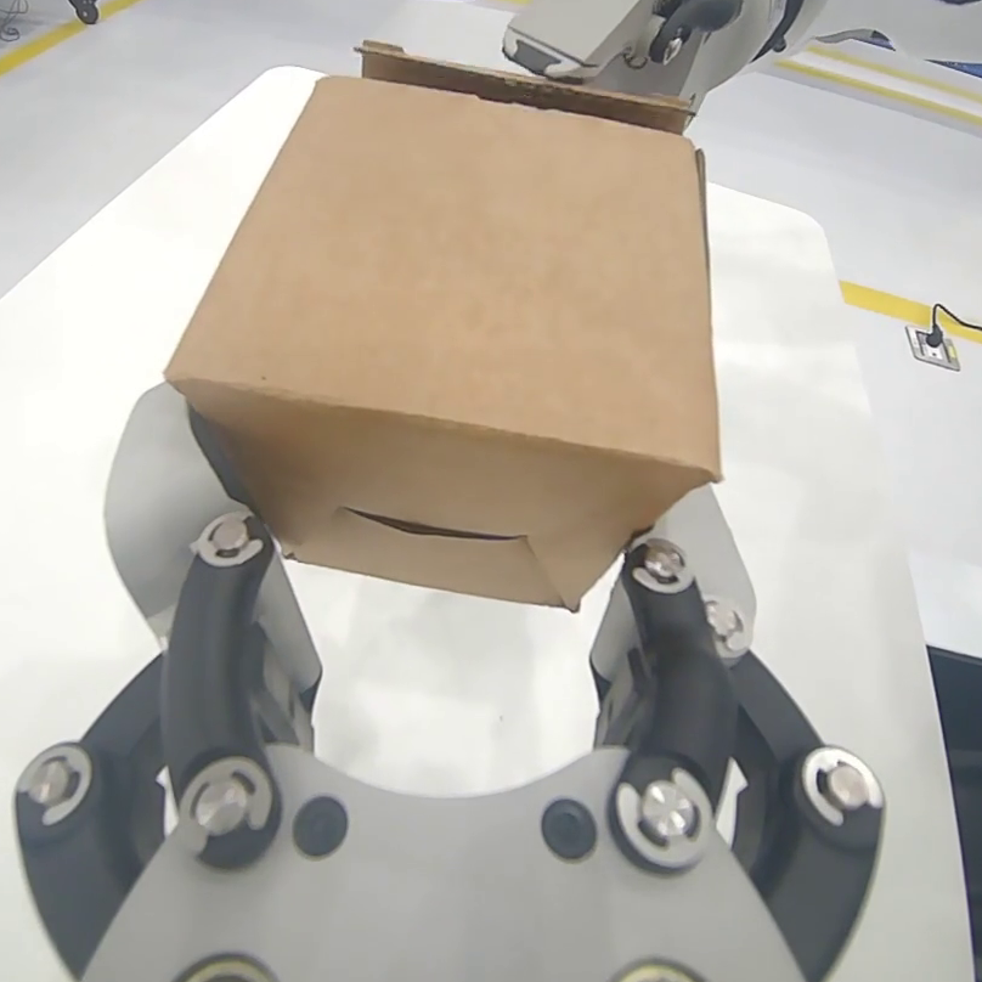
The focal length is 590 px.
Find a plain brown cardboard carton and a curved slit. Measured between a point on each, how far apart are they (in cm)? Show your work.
Plain brown cardboard carton: at (462, 275), depth ≈ 9.6 cm
Curved slit: at (423, 530), depth ≈ 11.0 cm
Gap in the image plane ≈ 4.5 cm
Depth gap = 11.0 - 9.6 = 1.4 cm
Straight-line distance = √(gap in the image plane² + depth gap²) = √(4.5² + 1.4²) = 4.7 cm
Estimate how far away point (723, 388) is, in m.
0.414
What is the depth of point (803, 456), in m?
0.387
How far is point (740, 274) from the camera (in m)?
0.500
